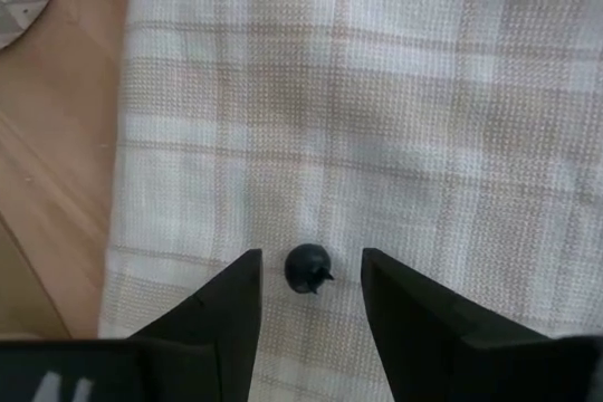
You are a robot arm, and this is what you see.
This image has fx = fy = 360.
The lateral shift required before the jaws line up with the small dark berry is 0.3 cm left.
